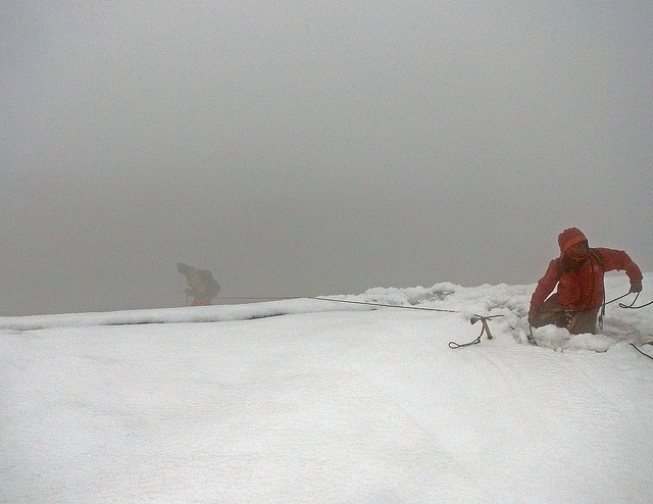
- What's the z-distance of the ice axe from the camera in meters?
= 4.70
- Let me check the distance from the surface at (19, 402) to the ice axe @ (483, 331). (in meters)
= 3.34
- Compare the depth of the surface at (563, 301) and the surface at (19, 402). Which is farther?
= surface at (563, 301)
